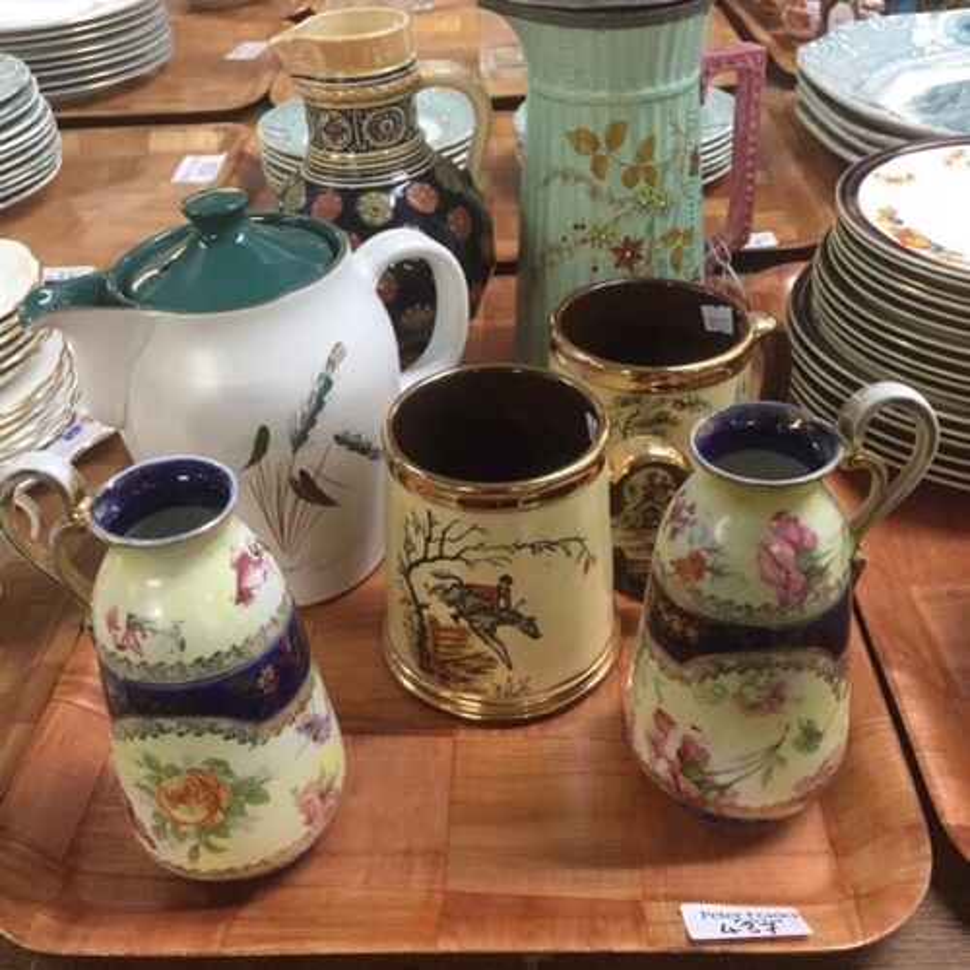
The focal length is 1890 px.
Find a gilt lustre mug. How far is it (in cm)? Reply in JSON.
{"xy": [497, 540], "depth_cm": 75.7}
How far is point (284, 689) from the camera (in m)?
0.72
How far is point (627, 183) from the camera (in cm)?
91.0
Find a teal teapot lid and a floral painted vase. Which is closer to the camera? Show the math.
Teal teapot lid: pixel (226, 257), depth ≈ 81.7 cm
Floral painted vase: pixel (759, 608), depth ≈ 70.5 cm
Depths: 70.5 < 81.7
Closer to the camera: floral painted vase
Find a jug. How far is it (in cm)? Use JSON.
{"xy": [260, 367], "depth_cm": 80.4}
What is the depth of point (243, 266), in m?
0.82
